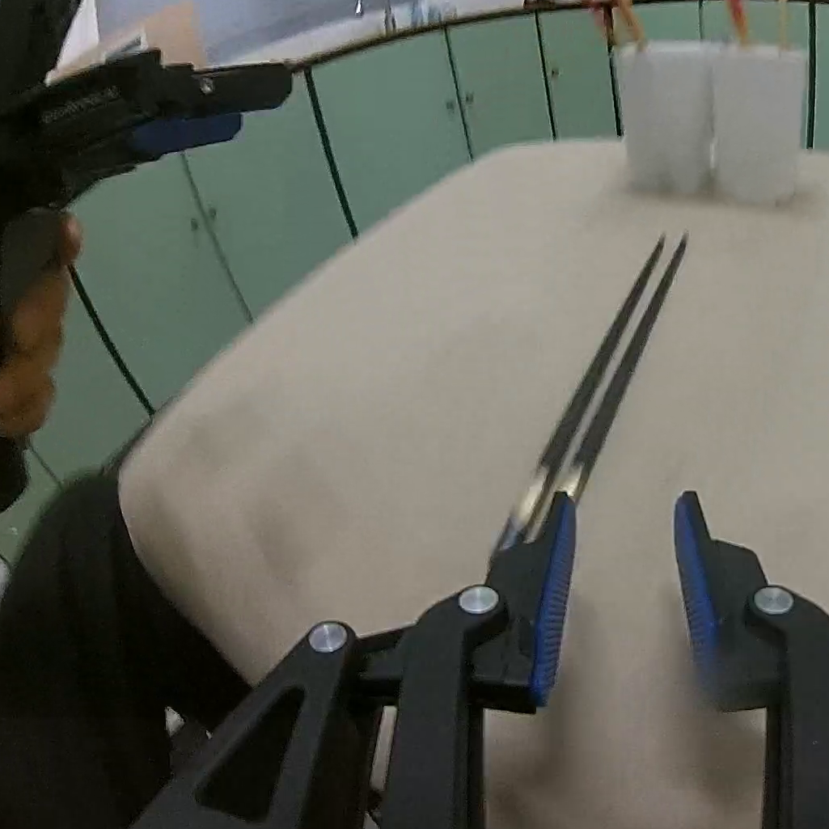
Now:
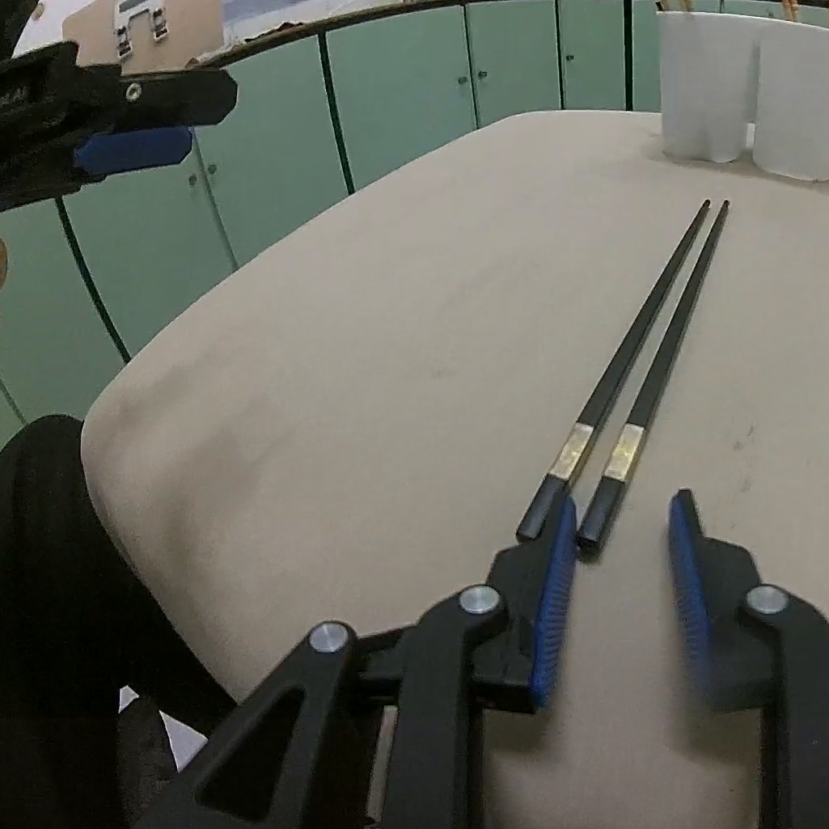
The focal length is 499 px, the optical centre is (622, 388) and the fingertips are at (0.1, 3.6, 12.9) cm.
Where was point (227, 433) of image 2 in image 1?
[256, 479]
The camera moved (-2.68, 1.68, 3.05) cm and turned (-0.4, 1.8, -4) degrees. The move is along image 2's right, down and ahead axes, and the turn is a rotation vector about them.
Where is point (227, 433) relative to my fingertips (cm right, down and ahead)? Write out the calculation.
In image 1: (256, 479)
Lens distortion: too large to triangulate
Estimated depth ≈ 15.3 cm
Right of the camera ≈ -15.8 cm
Down from the camera ≈ 1.8 cm
From the fingertips = (right, down, depth) - fingertips = (-15.8, 1.8, 15.3) - (0.1, 3.6, 12.9) = (-15.9, -1.8, 2.4) cm
Between the fingers? no
